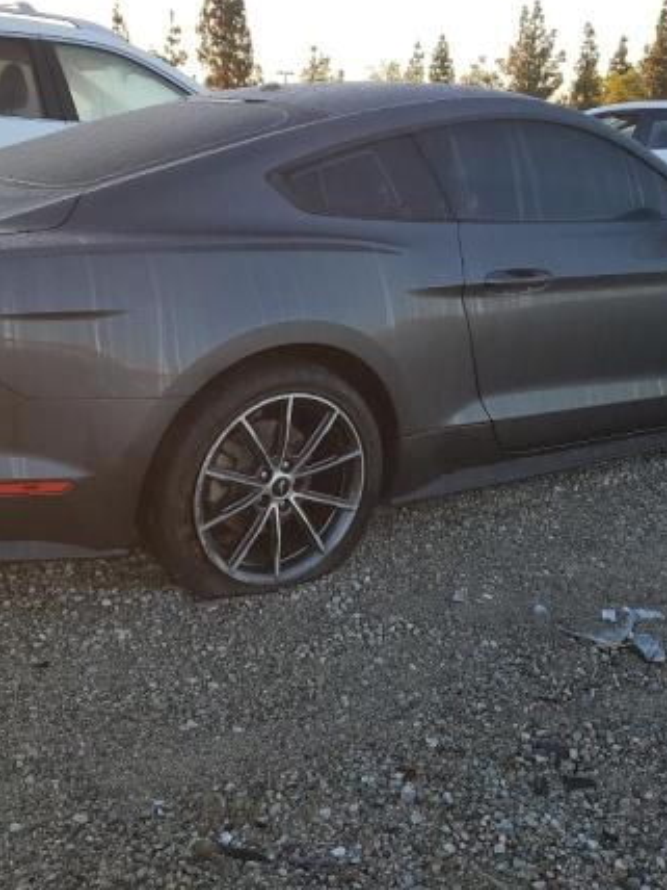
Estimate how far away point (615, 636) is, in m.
3.025
